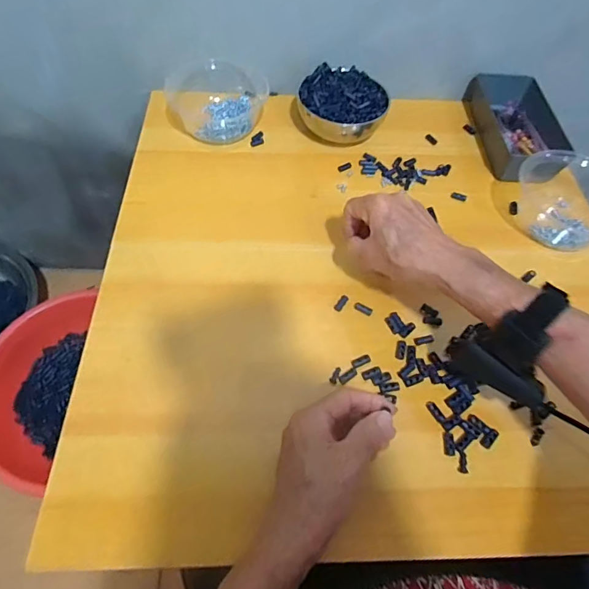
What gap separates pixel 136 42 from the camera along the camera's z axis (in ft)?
1.961

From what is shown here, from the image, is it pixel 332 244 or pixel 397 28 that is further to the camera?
pixel 397 28

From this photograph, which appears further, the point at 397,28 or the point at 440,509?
the point at 397,28

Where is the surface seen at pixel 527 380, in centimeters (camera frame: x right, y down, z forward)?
(18.9, 6.7, 37.5)

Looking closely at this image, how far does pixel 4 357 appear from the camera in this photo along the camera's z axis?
31.90 inches

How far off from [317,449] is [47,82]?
0.658m

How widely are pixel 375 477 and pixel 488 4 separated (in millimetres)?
613

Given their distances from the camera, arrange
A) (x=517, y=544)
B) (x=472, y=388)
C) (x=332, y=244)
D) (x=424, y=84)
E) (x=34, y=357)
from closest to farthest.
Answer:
(x=517, y=544) → (x=472, y=388) → (x=332, y=244) → (x=424, y=84) → (x=34, y=357)

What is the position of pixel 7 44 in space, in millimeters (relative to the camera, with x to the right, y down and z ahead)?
(-405, -353, 599)

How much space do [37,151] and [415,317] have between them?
68.8 cm

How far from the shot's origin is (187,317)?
1.498ft

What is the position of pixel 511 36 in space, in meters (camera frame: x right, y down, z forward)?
(0.317, -0.378, 0.619)

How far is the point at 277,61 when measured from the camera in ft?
2.015

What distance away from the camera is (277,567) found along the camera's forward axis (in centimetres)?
30.5

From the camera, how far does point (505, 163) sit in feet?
1.905

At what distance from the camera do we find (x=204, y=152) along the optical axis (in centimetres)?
58.6

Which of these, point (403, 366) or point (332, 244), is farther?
point (332, 244)

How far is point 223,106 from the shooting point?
24.16 inches

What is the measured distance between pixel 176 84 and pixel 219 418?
49.7 centimetres

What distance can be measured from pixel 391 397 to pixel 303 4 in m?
0.491

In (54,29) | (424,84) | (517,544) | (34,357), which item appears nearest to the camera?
(517,544)

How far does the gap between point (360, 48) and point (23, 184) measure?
2.139ft

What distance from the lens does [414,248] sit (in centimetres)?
38.3
